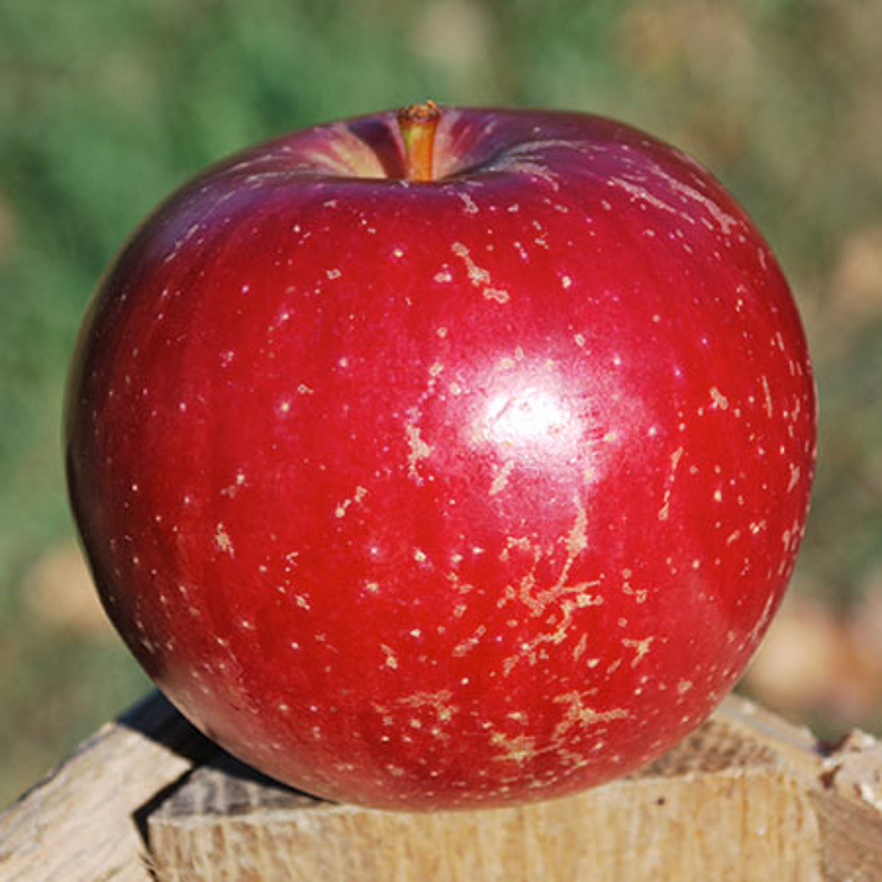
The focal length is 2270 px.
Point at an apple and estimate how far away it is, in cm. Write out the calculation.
Location: (441, 451)
Edges: (71, 498), (812, 404)
Size in pixels = √((812 - 71)² + (498 - 404)²) = 747 px
Physical size ≈ 7.9 cm
Depth = focal length × physical size / size in pixels = 2270 × 7.9 / 747 = 24.0 cm
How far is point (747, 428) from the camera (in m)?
0.24
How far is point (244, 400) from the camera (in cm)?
23.6
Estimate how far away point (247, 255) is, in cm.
24.0
